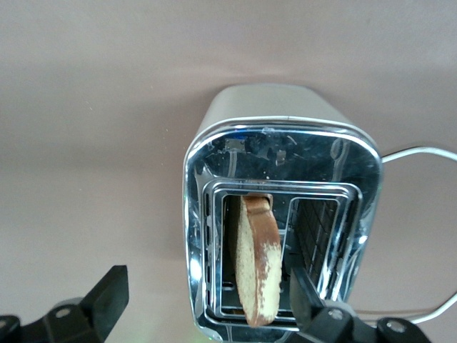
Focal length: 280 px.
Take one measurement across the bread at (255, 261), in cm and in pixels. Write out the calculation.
Physical span ~ 9.8 cm
Opposite edges: (250, 194), (261, 325)
Span in the image = sqrt((261 - 250)**2 + (325 - 194)**2) = 131 px
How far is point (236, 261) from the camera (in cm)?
24.5
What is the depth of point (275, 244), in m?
0.19
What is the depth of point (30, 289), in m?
0.53
